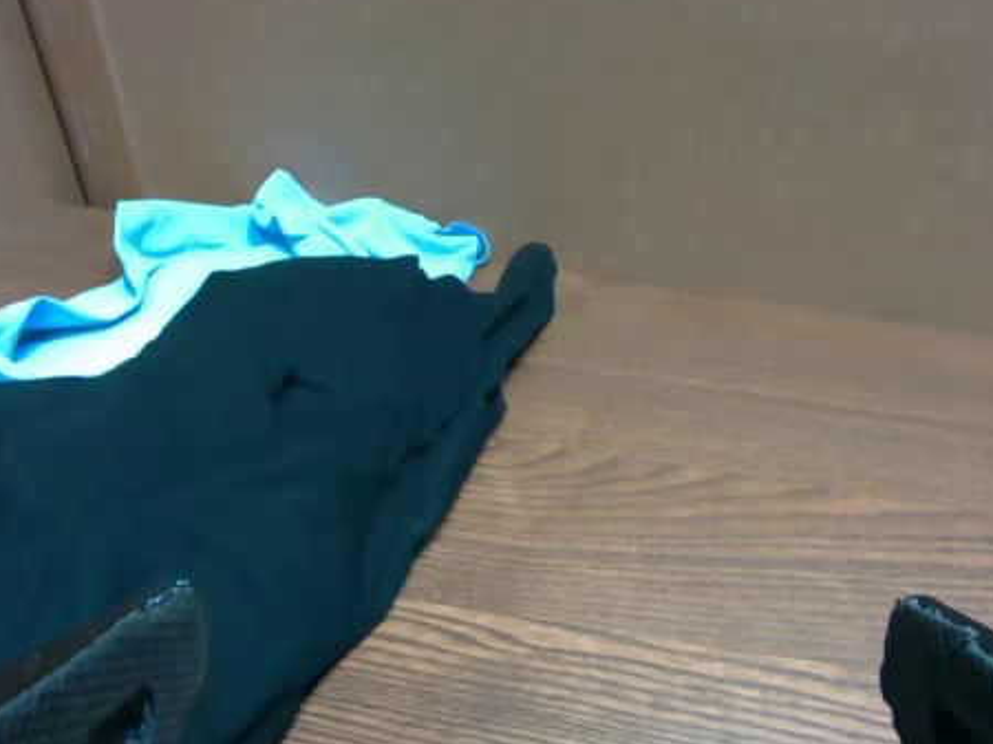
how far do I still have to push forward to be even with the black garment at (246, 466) 19.2 centimeters
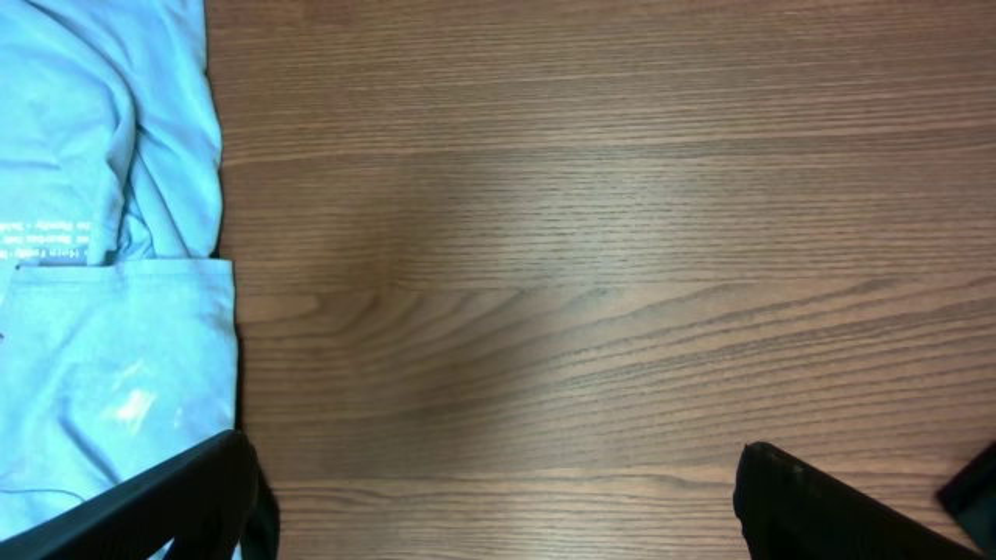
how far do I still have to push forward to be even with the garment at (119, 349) 17.9 centimeters
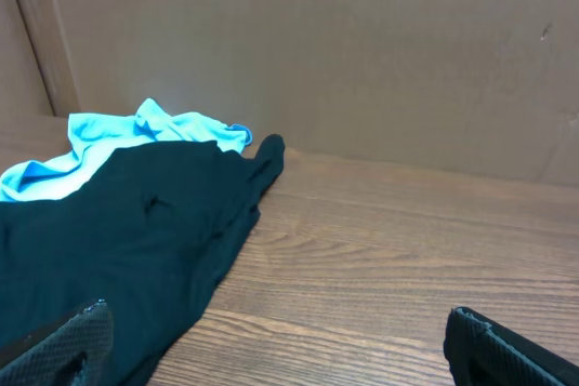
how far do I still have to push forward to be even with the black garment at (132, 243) 19.2 centimeters
